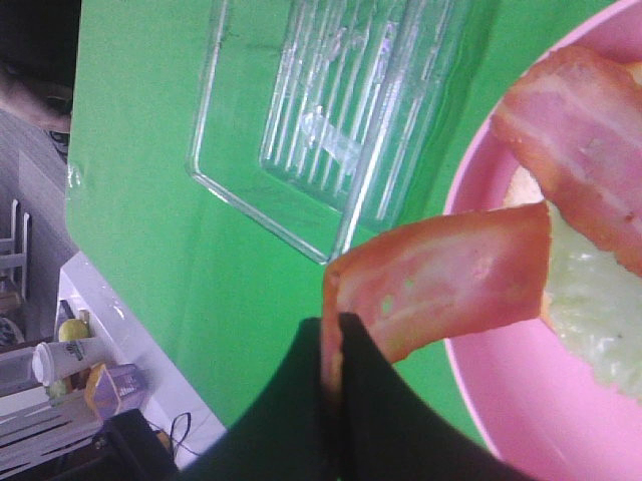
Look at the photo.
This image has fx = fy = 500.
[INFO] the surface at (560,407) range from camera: 0.204 m
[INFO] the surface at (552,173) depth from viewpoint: 0.175 m
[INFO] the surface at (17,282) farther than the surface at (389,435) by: 2.978 m
